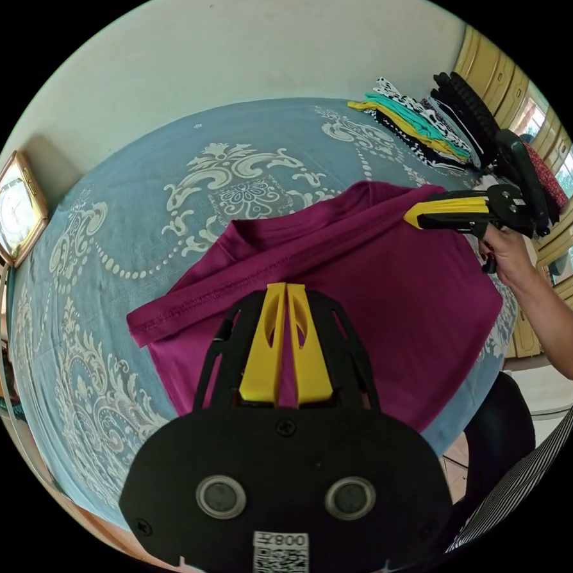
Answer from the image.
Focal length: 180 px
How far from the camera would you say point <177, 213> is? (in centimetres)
Estimated at 23.3 cm.
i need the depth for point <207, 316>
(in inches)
That's 6.9 in.
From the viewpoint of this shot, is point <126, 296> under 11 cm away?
no
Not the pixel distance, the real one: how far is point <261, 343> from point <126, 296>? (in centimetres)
Roughly 23.4 cm.
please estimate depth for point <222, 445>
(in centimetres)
Approximately 3.9 cm.
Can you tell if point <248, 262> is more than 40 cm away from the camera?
no
